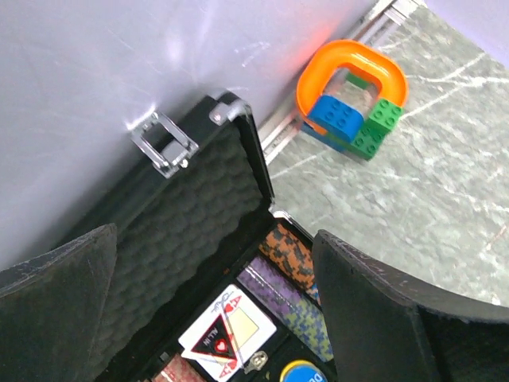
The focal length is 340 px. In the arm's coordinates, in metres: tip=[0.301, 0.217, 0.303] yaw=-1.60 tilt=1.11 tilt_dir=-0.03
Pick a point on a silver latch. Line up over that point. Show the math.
Silver latch: pixel (171, 159)
Where the gripper would land: (221, 257)
Offset right in the picture ≈ -0.027 m
Offset up in the picture ≈ 0.048 m
Picture right, in the arm's axes = (cos(yaw), sin(yaw)) = (cos(-1.60), sin(-1.60)) = (-0.029, -1.000)
Picture up, in the arm's axes = (-sin(yaw), cos(yaw)) = (1.000, -0.029)
Move = offset right * picture right + offset up * picture up = -0.027 * (-0.029, -1.000) + 0.048 * (1.000, -0.029) = (0.049, 0.026) m
Goal = tip + move = (0.301, 0.217) + (0.049, 0.026) = (0.350, 0.243) m
Length of the move = sqrt(0.049^2 + 0.026^2) = 0.055 m
Lined up to begin with (within 0.02 m)? 0.055 >= 0.02, so no
